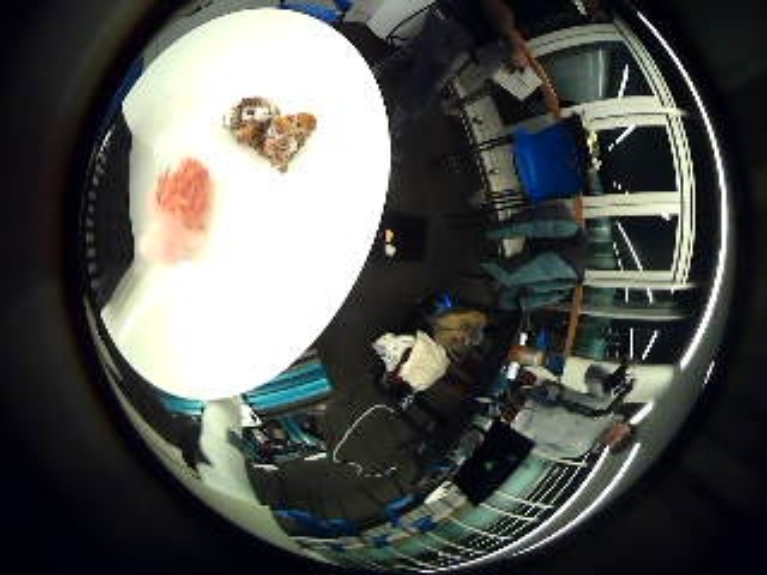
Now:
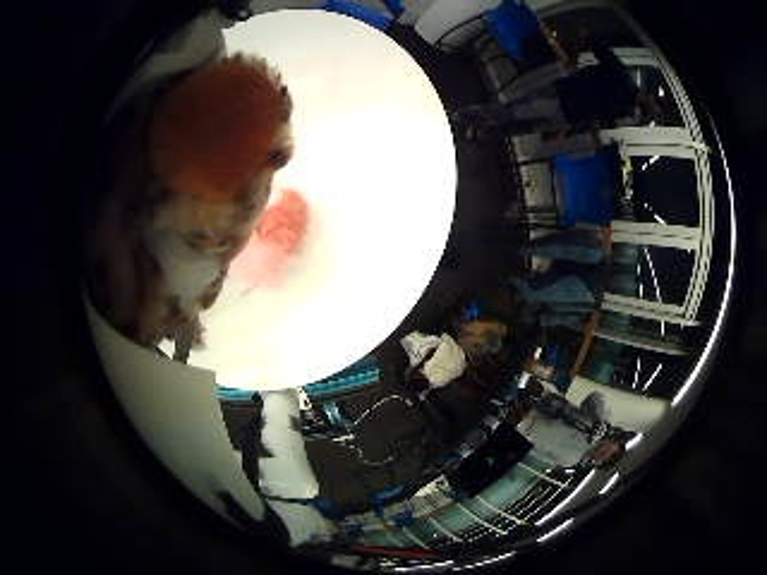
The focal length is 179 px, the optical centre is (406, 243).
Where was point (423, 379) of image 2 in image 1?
[404, 384]
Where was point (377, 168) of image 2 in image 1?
hidden
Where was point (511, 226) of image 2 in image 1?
[476, 210]
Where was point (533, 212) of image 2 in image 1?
[498, 194]
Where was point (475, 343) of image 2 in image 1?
[454, 338]
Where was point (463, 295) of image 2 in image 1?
[432, 289]
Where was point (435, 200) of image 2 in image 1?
[359, 163]
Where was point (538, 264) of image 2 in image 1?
[509, 249]
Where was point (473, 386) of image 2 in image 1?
[459, 385]
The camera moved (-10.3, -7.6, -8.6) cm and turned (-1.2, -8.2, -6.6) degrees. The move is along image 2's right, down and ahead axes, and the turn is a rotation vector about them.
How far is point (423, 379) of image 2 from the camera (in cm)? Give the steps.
Match in image 1: (404, 384)
Lens distortion: too large to triangulate
Depth by eye ≈ 116.5 cm
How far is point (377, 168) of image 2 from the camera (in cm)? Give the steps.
Match in image 1: hidden, so can't triangulate
Depth by eye ≈ 38.1 cm
